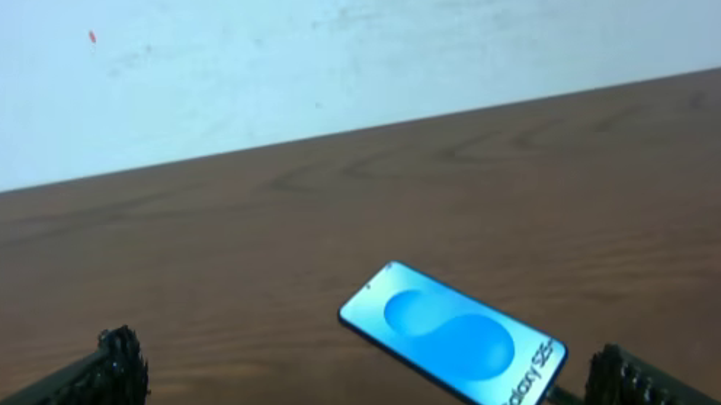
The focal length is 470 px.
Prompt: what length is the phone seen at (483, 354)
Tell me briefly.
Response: Somewhere around 153 millimeters.

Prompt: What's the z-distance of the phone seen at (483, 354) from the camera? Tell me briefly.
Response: 321 millimeters, roughly.

